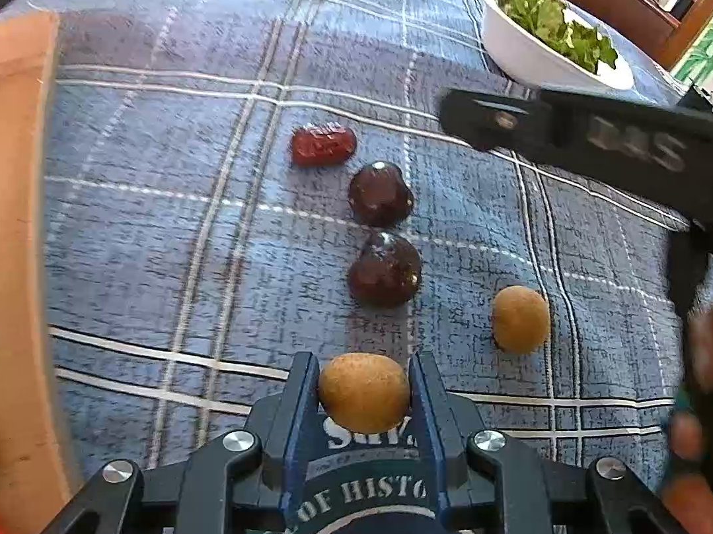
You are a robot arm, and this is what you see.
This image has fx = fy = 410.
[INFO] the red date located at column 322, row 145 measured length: 0.031 meters
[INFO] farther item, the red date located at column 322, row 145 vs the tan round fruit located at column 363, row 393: The red date
